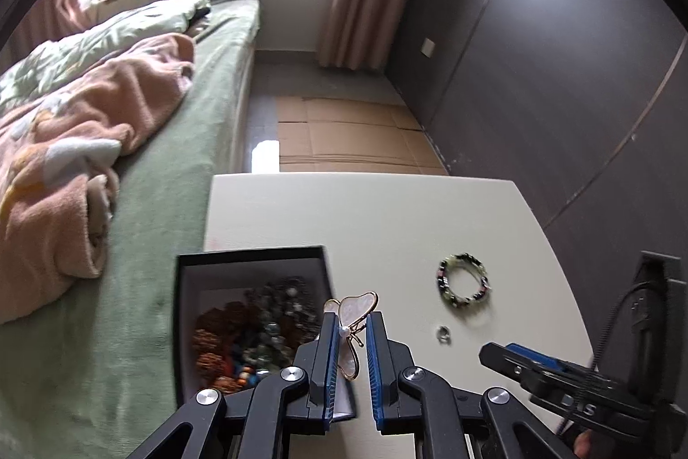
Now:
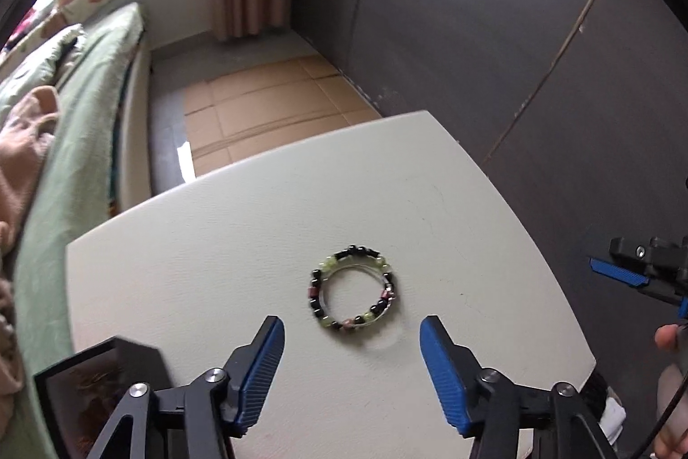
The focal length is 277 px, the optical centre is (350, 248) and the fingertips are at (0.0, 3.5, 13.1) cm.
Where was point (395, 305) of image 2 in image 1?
[487, 299]
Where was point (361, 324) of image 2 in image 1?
[470, 301]
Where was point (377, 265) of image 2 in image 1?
[479, 271]
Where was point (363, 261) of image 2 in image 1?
[470, 265]
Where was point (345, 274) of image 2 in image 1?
[458, 270]
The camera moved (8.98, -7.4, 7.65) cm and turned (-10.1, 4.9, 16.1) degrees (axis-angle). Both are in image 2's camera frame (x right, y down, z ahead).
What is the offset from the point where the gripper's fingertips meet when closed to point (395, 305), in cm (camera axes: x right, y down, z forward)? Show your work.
In image 1: (487, 299)
Lens distortion: large, but it mostly cancels out here
Without the rotation = (487, 299) rotated by (10.1, -4.9, -16.1) degrees = (460, 214)
Disparity in y = 214 - 305 = -91 px
Pixels from centre = 214 - 248 = -34 px
Depth = (focal length * move down - pixels from centre * move ahead) / disparity = (277 * (-7.4) - (-34) * 7.65) / (-91) = (-2049.8 - (-260.1)) / (-91) = -1789.7 / (-91) = 19.7 cm
Right of the camera ≈ 3.3 cm
Down from the camera ≈ 4.2 cm
From the fingertips = (right, down, depth) - fingertips = (3.3, 4.2, 19.7) - (0.0, 3.5, 13.1) = (3.3, 0.7, 6.6) cm
Between the fingers? no
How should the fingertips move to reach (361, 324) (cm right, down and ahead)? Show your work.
In image 1: (470, 301)
Lens distortion: small
Without the rotation = (470, 301) rotated by (10.1, -4.9, -16.1) degrees = (445, 221)
Disparity in y = 221 - 324 = -103 px
Pixels from centre = 221 - 248 = -27 px
Depth = (focal length * move down - pixels from centre * move ahead) / disparity = (277 * (-7.4) - (-27) * 7.65) / (-103) = (-2049.8 - (-206.55)) / (-103) = -1843.25 / (-103) = 17.9 cm
Right of the camera ≈ 0.8 cm
Down from the camera ≈ 5.1 cm
From the fingertips = (right, down, depth) - fingertips = (0.8, 5.1, 17.9) - (0.0, 3.5, 13.1) = (0.8, 1.6, 4.8) cm
Between the fingers? no
